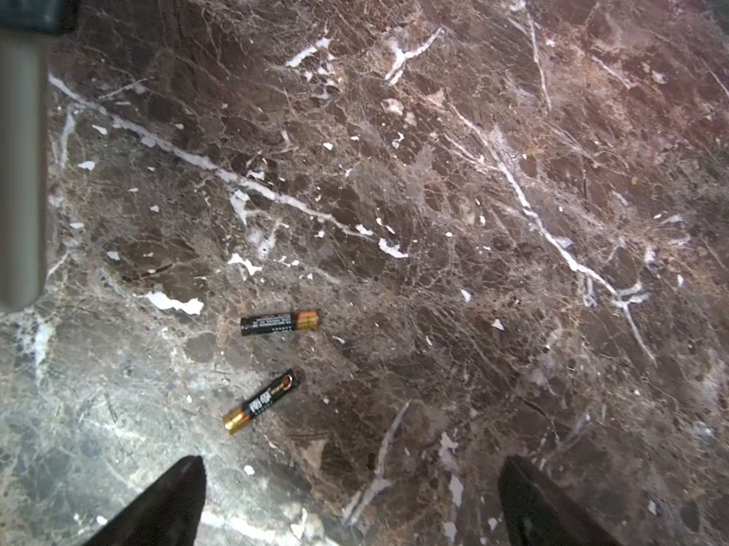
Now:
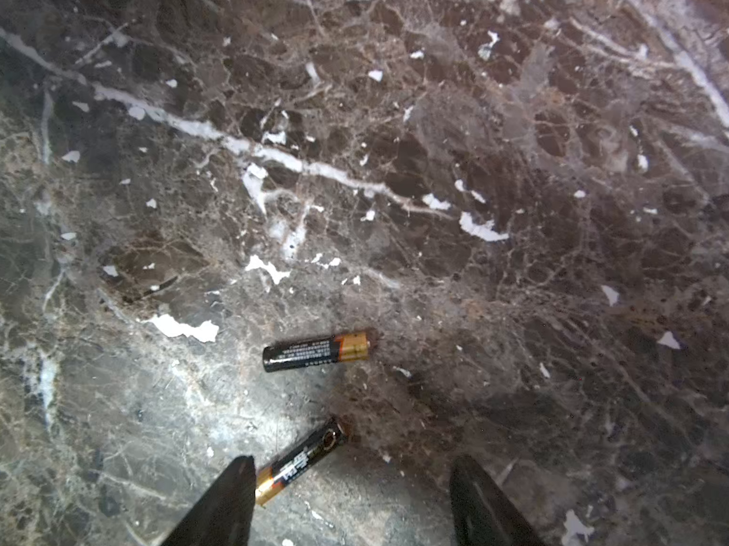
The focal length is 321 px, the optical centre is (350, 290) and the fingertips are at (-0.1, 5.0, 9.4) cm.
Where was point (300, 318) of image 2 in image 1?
[267, 300]
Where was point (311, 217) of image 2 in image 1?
[280, 231]
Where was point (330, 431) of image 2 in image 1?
[288, 377]
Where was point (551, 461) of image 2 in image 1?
[433, 400]
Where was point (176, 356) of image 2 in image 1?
[165, 324]
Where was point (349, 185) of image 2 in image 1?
[307, 213]
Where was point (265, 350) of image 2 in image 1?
[242, 319]
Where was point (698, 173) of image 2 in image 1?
[510, 229]
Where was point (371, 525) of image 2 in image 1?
[313, 450]
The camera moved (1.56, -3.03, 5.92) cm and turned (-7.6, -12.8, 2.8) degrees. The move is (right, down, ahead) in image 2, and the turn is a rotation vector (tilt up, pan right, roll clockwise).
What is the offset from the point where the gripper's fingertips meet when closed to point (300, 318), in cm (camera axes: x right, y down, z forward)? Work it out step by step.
Match in image 1: (267, 300)
Lens distortion: small
With the camera's turn undone = (267, 300) rotated by (7.6, 12.8, -2.8) degrees = (340, 260)
Shift in y = 260 − 318 = -58 px
Pixels from centre = 260 − 290 = -30 px
Depth = (focal length × move down − pixels from centre × move ahead) / shift = (321 × (-3.03) − (-30) × 5.92) / (-58) = (-972.63 − (-177.6)) / (-58) = -795.03 / (-58) = 13.7 cm
Right of the camera = (x − centre x) × depth / focal length = (300 − 350) × 13.7 / 321 = -2.1 cm
Down from the camera = (y − centre y) × depth / focal length = (318 − 290) × 13.7 / 321 = 1.2 cm
From the fingertips = (right, down, depth) − fingertips = (-2.1, 1.2, 13.7) − (-0.1, 5.0, 9.4) = (-2.0, -3.8, 4.3) cm
Between the fingers? no
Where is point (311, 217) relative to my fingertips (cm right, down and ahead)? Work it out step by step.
Match in image 1: (280, 231)
Lens distortion: small
With the camera's turn undone = (280, 231) rotated by (7.6, 12.8, -2.8) degrees = (348, 189)
Shift in x = 348 − 311 = 37 px
Pixels from centre = 348 − 350 = -2 px
Depth = (focal length × move right − pixels from centre × move ahead) / shift = (321 × 1.56 − (-2) × 5.92) / 37 = (500.76 − (-11.84)) / 37 = 512.6 / 37 = 13.9 cm
Right of the camera ≈ -1.7 cm
Down from the camera ≈ -3.0 cm
From the fingertips = (right, down, depth) − fingertips = (-1.7, -3.0, 13.9) − (-0.1, 5.0, 9.4) = (-1.6, -8.0, 4.5) cm
Between the fingers? no
